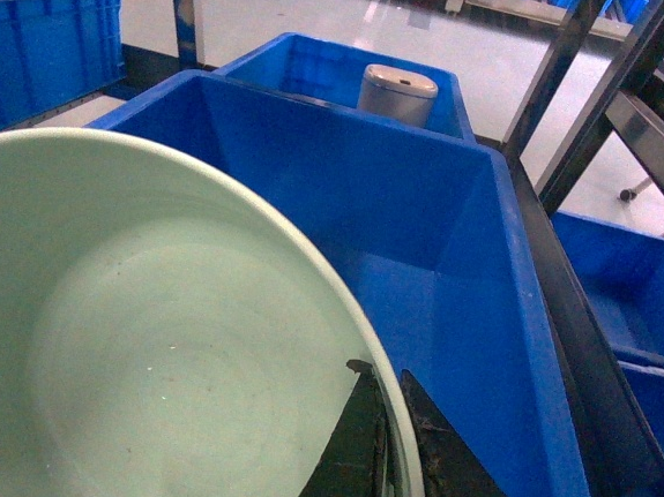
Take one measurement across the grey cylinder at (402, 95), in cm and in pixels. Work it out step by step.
Actual size ≈ 13.0 cm
Edge pixels: (362, 83), (432, 105)
Size in the image = √((432 − 362)² + (105 − 83)²) = 73 px
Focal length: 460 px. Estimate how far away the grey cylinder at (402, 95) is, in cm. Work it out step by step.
Depth = focal length × actual size / size in the image = 460 × 13.0 / 73 = 81.9 cm
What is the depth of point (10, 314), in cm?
10.8
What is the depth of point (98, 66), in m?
0.855
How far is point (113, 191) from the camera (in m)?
0.090
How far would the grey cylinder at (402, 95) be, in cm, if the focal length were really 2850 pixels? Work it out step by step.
Depth = focal length × actual size / size in the image = 2850 × 13.0 / 73 = 507.5 cm
